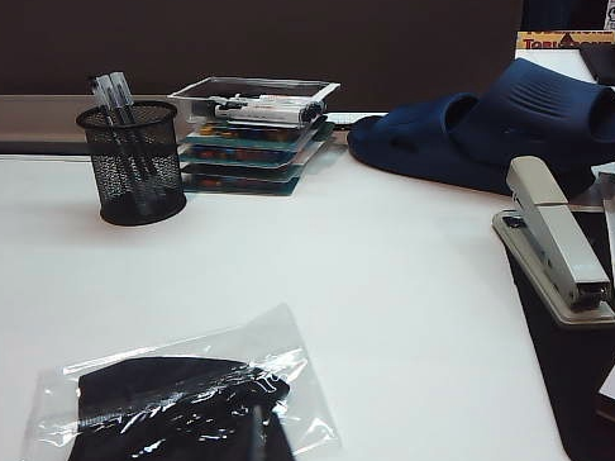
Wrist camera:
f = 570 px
- Ignoring left-right and up-down, how far ahead of the fingers along the gripper's axis is the stapler at (x=539, y=232)?
- 11.5 inches
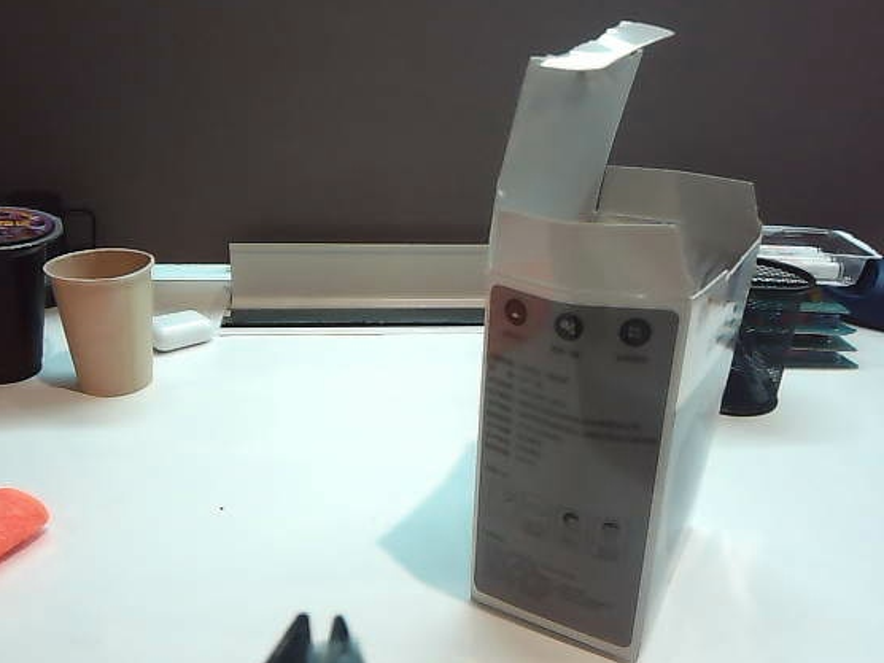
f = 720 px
- Ignoring left-right and up-down, how far ahead of the fingers along the gripper's axis is the paper cup at (x=100, y=286)?
- 15.1 inches
